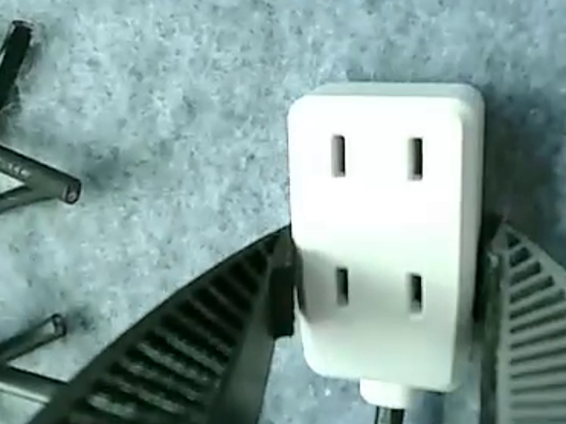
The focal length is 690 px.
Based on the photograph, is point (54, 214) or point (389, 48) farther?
point (54, 214)

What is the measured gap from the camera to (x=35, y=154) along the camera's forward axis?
15.4 centimetres

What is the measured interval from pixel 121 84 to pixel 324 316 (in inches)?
2.45

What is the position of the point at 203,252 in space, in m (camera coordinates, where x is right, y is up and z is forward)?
(-0.016, -0.008, 0.144)

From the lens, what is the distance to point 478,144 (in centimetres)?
10.6

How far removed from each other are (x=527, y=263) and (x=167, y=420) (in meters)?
0.058

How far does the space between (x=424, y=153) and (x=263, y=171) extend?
3.9 centimetres

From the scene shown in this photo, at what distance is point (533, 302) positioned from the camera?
0.101 m

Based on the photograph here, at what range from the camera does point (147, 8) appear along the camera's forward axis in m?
0.133

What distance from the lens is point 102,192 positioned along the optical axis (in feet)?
0.492

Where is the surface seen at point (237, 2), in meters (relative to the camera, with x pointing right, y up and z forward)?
(-0.008, 0.039, 0.125)

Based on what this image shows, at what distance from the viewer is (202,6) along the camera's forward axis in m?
0.128

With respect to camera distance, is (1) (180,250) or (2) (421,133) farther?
(1) (180,250)

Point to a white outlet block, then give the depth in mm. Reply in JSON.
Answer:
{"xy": [385, 229], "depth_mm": 112}

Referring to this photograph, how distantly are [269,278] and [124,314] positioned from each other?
0.055 meters

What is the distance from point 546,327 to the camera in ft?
0.317

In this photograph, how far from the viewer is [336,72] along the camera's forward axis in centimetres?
12.2

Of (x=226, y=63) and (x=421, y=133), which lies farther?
(x=226, y=63)
